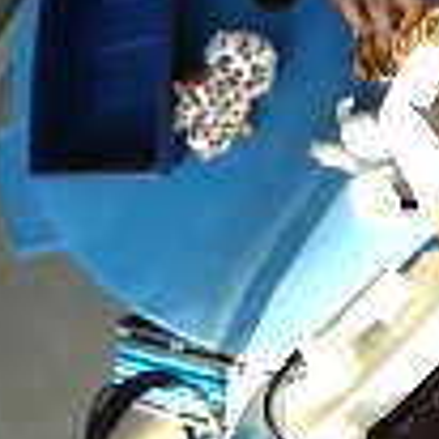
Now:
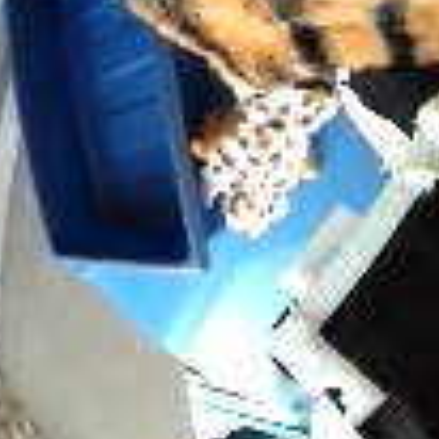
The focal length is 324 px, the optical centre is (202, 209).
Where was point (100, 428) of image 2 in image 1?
[1, 438]
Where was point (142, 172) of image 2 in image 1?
[119, 123]
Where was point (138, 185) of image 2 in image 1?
[113, 133]
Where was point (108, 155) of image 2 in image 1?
[93, 108]
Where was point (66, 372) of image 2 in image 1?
out of view
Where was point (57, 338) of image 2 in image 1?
out of view
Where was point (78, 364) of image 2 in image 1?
out of view
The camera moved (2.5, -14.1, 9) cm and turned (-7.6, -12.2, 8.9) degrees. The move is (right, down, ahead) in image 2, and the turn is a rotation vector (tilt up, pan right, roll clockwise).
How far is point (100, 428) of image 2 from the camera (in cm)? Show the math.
Match in image 1: (1, 438)
Lens distortion: too large to triangulate
Depth by eye ≈ 224.4 cm
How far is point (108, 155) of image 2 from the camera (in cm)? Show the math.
Match in image 1: (93, 108)
Lens distortion: too large to triangulate
Depth by eye ≈ 42.3 cm
